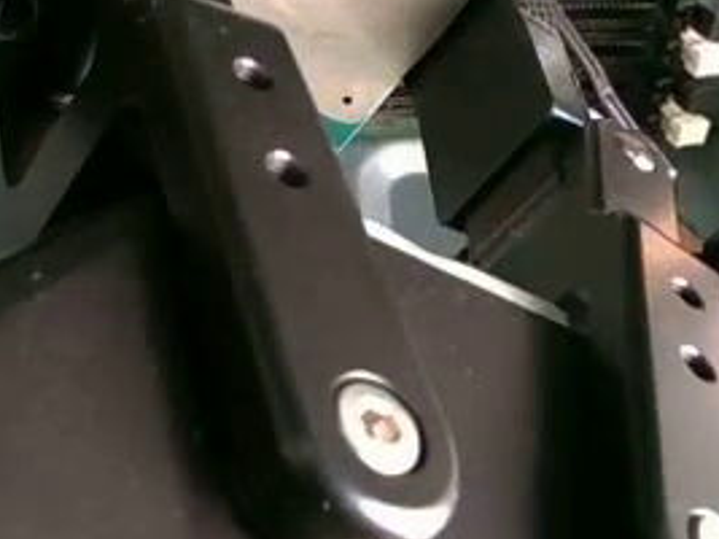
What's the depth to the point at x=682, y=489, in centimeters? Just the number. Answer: 8.1
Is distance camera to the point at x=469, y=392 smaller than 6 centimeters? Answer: No
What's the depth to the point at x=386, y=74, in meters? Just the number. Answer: 0.161
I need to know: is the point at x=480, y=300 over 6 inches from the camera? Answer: No
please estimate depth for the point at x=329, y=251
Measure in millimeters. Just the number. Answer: 79
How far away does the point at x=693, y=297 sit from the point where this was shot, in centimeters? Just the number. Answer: 10.6
